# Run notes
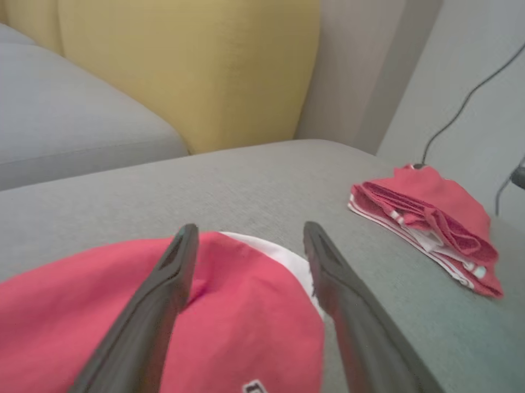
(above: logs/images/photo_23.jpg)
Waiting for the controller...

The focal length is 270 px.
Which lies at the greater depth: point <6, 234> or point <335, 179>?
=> Point <335, 179>
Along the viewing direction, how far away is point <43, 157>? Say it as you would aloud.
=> Three hundred ninety-three millimetres
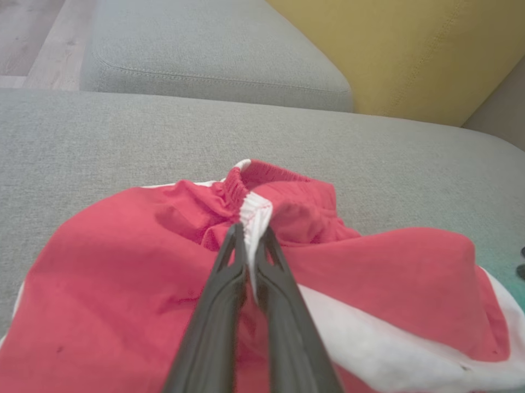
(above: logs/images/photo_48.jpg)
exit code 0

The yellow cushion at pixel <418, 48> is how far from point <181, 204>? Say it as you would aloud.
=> Five hundred ninety-nine millimetres
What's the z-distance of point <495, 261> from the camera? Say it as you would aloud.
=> Two hundred fifty millimetres
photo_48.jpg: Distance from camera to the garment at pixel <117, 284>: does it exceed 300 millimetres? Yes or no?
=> No
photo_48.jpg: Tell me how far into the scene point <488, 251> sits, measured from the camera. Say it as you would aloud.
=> Two hundred fifty-seven millimetres
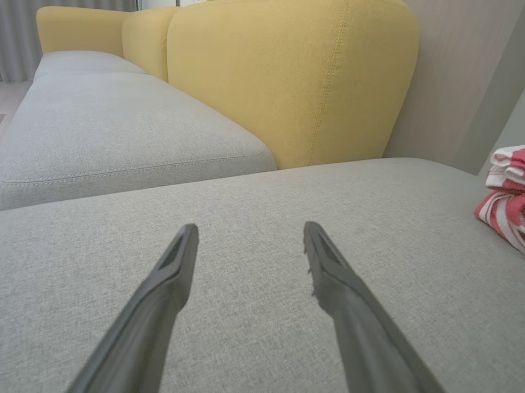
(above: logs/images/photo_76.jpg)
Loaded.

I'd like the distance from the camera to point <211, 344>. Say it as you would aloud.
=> One hundred fifty-seven millimetres
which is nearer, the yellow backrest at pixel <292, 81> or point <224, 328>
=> Point <224, 328>
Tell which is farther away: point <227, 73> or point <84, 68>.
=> Point <84, 68>
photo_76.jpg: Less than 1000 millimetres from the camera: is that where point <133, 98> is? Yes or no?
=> Yes
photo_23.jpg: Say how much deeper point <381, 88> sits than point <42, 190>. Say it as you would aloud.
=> Four hundred twenty-four millimetres
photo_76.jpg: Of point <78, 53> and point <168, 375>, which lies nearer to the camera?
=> Point <168, 375>
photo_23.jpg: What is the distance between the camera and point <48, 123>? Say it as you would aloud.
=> Four hundred thirty-five millimetres
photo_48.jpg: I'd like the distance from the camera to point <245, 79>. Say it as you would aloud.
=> Four hundred ninety-seven millimetres
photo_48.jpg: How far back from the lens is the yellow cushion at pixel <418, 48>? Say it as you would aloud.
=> Five hundred forty-eight millimetres
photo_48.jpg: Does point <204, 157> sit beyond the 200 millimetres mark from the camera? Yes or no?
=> Yes
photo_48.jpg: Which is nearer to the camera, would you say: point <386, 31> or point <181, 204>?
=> Point <181, 204>
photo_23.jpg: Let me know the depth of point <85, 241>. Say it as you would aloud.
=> Two hundred six millimetres
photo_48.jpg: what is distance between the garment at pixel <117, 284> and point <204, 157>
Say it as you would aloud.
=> One hundred forty-two millimetres
